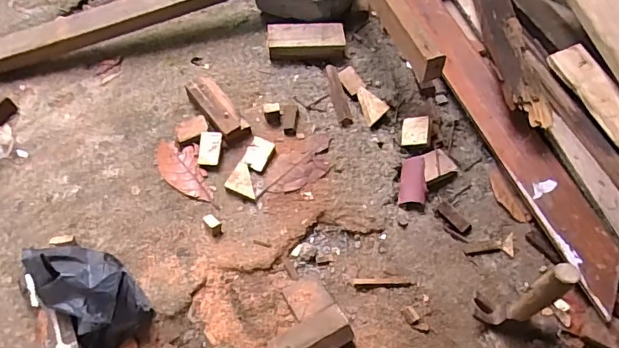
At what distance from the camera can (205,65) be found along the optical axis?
1006mm

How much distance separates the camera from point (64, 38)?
0.983 meters

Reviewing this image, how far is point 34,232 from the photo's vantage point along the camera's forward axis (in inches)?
32.40

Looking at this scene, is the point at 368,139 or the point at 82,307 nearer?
the point at 82,307

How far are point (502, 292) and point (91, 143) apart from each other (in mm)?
758

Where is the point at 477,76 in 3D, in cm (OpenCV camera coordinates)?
(31.8, -18.4, 92.9)

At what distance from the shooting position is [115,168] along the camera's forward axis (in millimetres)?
883

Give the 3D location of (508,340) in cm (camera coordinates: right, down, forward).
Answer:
(29.8, 24.9, 73.4)

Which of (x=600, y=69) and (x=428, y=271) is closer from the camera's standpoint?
(x=428, y=271)

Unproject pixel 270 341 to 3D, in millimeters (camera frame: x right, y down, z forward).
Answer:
(-59, 253, 739)

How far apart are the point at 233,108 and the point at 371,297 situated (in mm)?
422

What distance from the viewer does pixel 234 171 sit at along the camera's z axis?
2.819 feet

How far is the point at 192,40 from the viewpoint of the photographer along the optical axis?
3.450ft

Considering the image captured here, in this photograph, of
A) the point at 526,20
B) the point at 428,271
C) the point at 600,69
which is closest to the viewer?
the point at 428,271

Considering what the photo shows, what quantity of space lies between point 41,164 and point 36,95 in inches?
6.43

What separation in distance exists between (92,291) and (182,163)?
277 millimetres

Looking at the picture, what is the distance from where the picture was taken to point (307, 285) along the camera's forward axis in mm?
786

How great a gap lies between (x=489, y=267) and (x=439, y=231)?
96 millimetres

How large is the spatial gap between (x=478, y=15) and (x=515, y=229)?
0.444 metres

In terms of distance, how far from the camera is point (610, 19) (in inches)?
34.21

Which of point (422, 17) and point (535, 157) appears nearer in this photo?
point (535, 157)

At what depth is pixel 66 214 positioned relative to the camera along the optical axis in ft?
2.756

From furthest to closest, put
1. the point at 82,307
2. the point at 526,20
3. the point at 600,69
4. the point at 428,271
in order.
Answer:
the point at 526,20 > the point at 600,69 > the point at 428,271 > the point at 82,307
